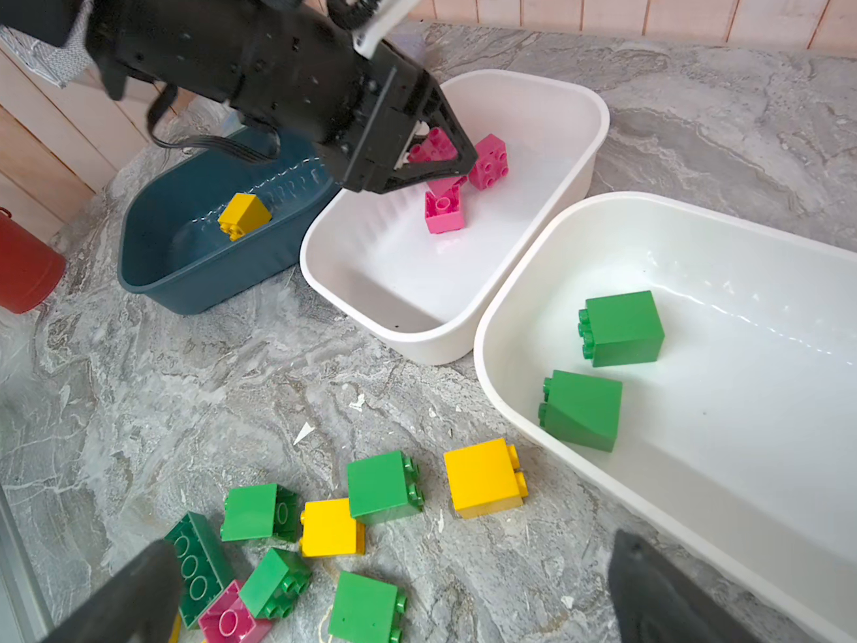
The lateral move that lines the hand up with the green brick at column 581, row 406 is 5 inches to the right.
Weighing the white plastic tub at column 829, row 446 against the green lego at column 386, row 495, the one closer to the hand is the green lego.
Measured along the approach axis, the fingertips are short of the green brick at column 581, row 406 by 6 inches.
